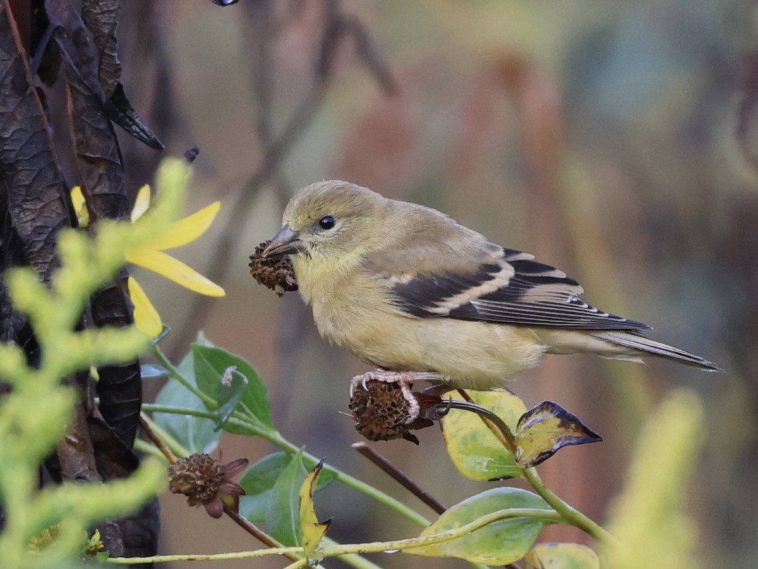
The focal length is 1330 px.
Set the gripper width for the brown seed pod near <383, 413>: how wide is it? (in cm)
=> 1.8
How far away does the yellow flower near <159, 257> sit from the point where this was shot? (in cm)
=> 31.6
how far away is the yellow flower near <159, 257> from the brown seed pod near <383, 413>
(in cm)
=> 6.5
